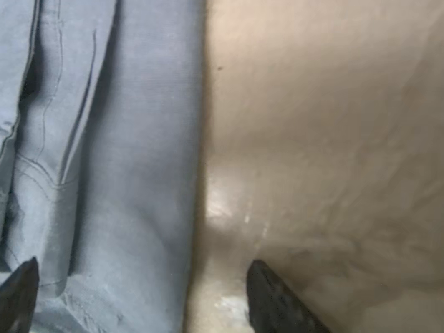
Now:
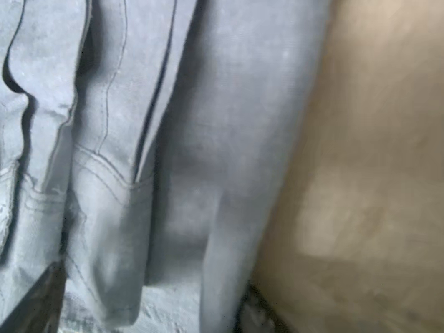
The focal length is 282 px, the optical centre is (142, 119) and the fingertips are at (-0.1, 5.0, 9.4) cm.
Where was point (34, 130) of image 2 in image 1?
out of view
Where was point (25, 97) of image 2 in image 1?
out of view
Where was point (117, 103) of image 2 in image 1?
[52, 123]
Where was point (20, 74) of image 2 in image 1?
out of view
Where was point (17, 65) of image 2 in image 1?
out of view
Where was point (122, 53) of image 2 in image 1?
[57, 83]
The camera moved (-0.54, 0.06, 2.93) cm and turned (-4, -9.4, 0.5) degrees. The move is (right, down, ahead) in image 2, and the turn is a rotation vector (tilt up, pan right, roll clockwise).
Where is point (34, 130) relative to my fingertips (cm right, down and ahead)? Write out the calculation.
In image 1: out of view, so can't triangulate
Estimated depth: about 14.0 cm
Right of the camera = (x - centre x) * depth / focal length = (34 - 142) * 14.0 / 282 = -5.4 cm
Down from the camera = (y - centre y) * depth / focal length = (130 - 119) * 14.0 / 282 = 0.5 cm
From the fingertips = (right, down, depth) - fingertips = (-5.4, 0.5, 14.0) - (-0.1, 5.0, 9.4) = (-5.3, -4.5, 4.6) cm
Would the fingertips close on that exact spot? no
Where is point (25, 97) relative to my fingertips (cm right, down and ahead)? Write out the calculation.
In image 1: out of view, so can't triangulate
Estimated depth: about 14.2 cm
Right of the camera = (x - centre x) * depth / focal length = (25 - 142) * 14.2 / 282 = -5.9 cm
Down from the camera = (y - centre y) * depth / focal length = (97 - 119) * 14.2 / 282 = -1.1 cm
From the fingertips = (right, down, depth) - fingertips = (-5.9, -1.1, 14.2) - (-0.1, 5.0, 9.4) = (-5.8, -6.1, 4.8) cm
Would the fingertips close on that exact spot? no
